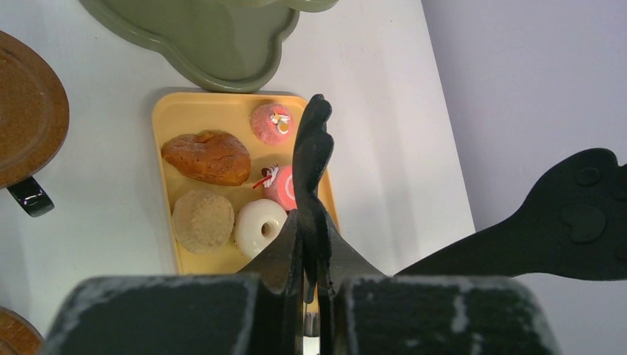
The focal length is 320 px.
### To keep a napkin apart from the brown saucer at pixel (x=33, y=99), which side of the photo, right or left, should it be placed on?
right

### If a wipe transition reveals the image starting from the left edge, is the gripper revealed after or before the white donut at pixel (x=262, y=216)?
after

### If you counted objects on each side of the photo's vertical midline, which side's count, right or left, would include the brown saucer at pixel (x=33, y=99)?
left

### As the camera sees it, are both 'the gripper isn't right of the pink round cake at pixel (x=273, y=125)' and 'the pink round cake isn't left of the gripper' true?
no

